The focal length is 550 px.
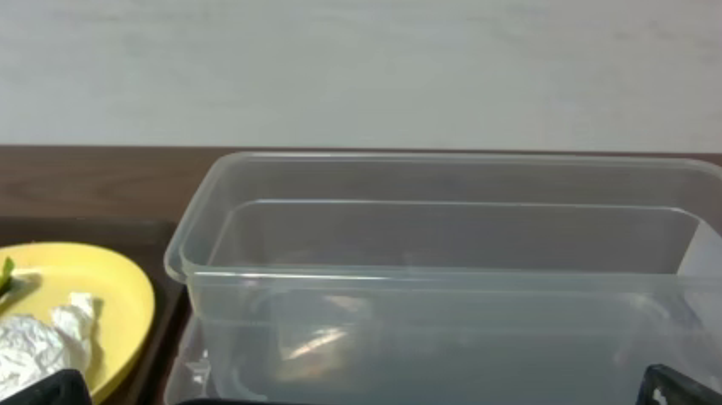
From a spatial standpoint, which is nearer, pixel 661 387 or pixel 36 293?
pixel 661 387

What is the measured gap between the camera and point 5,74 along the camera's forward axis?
575 millimetres

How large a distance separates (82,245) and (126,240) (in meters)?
0.044

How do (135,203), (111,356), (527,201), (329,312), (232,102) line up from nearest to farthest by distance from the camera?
(329,312) → (111,356) → (527,201) → (135,203) → (232,102)

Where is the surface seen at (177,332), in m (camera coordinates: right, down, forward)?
(-0.117, 0.084, 0.350)

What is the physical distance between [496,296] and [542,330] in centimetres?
3.4

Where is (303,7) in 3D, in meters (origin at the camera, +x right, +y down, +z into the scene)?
(-0.056, -0.192, 0.548)

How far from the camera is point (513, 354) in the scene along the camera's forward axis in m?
0.283

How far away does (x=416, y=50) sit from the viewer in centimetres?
56.9

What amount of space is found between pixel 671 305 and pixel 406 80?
38.1 centimetres

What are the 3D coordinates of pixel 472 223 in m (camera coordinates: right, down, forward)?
(0.077, 0.015, 0.386)

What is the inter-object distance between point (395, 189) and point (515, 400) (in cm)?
14.8

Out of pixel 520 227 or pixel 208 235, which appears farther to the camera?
pixel 520 227

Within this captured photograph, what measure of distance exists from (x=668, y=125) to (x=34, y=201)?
0.652 metres

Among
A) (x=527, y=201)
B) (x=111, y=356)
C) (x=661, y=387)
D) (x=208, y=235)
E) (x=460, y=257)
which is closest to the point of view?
(x=661, y=387)

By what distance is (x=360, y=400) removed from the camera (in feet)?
0.989

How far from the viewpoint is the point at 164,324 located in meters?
0.346

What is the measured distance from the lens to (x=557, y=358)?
283 mm

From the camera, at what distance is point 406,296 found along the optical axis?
0.856ft

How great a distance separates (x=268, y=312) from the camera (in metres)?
0.269

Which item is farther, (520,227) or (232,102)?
(232,102)

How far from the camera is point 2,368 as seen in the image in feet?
0.987

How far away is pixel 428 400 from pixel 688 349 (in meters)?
0.135
